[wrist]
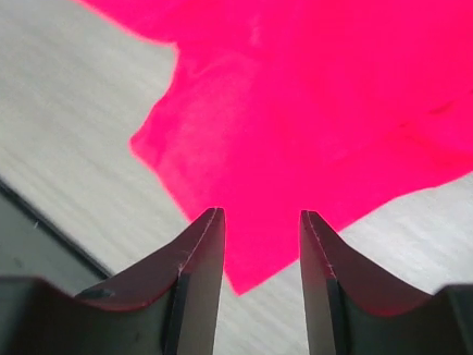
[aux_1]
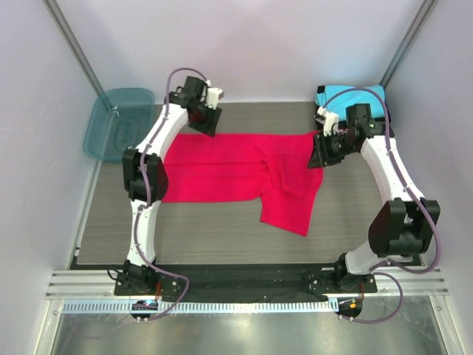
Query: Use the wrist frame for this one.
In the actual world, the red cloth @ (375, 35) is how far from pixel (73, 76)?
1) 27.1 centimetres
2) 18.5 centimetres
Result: 1) 27.1 centimetres
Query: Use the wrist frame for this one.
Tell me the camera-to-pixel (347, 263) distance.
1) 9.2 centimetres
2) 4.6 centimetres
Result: 1) 9.2 centimetres
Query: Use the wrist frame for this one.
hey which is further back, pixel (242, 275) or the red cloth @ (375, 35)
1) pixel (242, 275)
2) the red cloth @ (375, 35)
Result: 1) pixel (242, 275)
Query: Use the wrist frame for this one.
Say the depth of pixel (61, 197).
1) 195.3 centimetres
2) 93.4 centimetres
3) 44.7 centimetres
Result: 3) 44.7 centimetres
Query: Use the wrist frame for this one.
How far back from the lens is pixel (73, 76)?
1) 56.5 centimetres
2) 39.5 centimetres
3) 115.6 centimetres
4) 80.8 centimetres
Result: 2) 39.5 centimetres
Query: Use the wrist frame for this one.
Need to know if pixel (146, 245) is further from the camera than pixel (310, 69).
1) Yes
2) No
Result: 1) Yes
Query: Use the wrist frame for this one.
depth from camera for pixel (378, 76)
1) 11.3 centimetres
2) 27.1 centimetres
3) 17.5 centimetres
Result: 2) 27.1 centimetres
